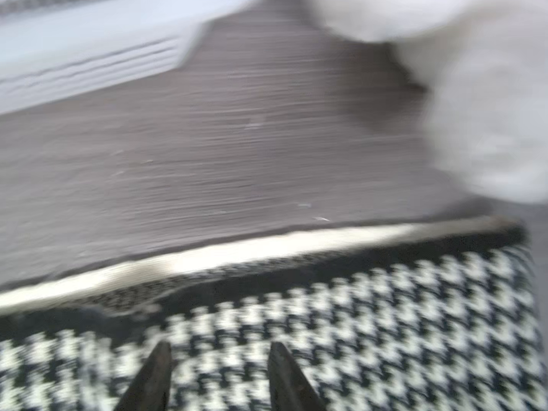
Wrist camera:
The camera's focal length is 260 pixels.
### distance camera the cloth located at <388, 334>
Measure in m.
0.223 m

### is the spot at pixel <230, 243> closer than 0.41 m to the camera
yes

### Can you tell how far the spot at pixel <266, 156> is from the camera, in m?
0.202 m

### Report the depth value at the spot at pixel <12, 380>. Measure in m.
0.140 m

